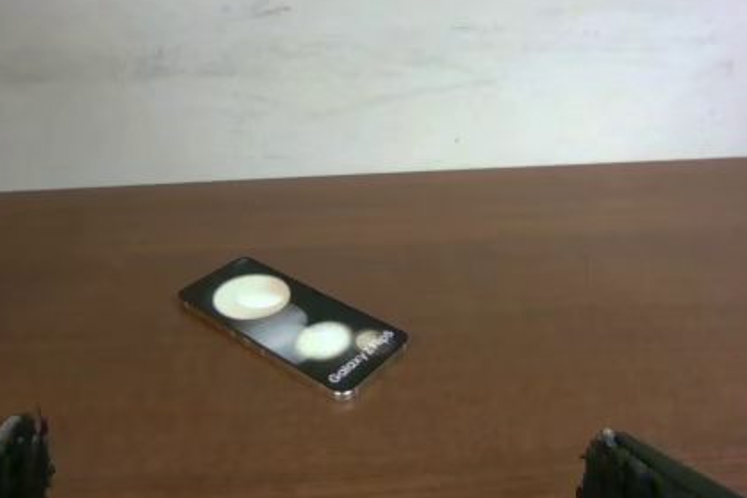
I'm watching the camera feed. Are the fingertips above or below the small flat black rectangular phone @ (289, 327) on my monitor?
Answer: Below
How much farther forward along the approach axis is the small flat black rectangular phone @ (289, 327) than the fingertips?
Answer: 10.2 in
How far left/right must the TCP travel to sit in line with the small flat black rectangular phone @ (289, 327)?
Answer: Left by 1.0 in
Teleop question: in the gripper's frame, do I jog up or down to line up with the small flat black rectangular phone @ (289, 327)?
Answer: Down
